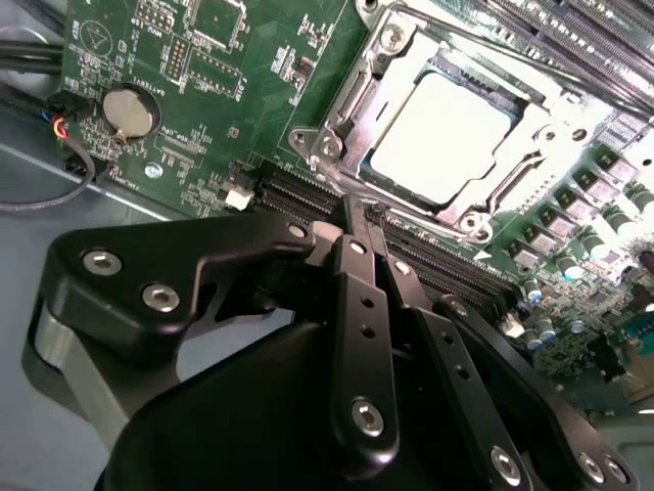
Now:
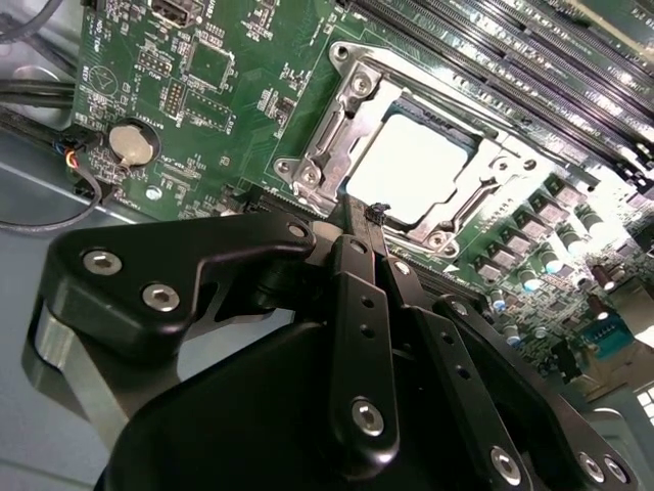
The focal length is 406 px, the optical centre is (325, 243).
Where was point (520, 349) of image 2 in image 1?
[553, 345]
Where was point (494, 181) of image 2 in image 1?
[537, 154]
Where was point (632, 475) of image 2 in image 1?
on the gripper
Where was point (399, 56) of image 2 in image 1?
[436, 5]
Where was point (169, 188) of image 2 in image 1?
[170, 165]
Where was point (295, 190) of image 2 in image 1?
[313, 166]
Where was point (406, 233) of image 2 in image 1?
[435, 215]
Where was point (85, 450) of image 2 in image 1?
[71, 461]
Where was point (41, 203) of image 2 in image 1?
[27, 180]
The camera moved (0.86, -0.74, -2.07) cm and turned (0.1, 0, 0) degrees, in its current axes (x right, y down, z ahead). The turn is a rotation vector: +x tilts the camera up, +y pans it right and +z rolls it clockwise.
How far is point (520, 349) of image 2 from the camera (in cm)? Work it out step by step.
Match in image 1: (553, 345)
Lens distortion: small
Corrected for the turn = (553, 345) rotated by (-0.1, 0, 0) degrees = (553, 346)
Shift in x = 553 - 520 = 33 px
Pixels from centre = 553 - 325 = 228 px
Depth = (focal length · move right - pixels from centre · move ahead) / shift = (406 · 0.86 - 228 · (-2.07)) / 33 = (349.16 - (-471.96)) / 33 = 821.12 / 33 = 24.9 cm
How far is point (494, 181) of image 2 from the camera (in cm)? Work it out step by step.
Match in image 1: (537, 154)
Lens distortion: small
Corrected for the turn = (537, 154) rotated by (-0.1, 0, 0) degrees = (537, 155)
Shift in x = 537 - 494 = 43 px
Pixels from centre = 537 - 325 = 212 px
Depth = (focal length · move right - pixels from centre · move ahead) / shift = (406 · 0.86 - 212 · (-2.07)) / 43 = (349.16 - (-438.84)) / 43 = 788 / 43 = 18.3 cm
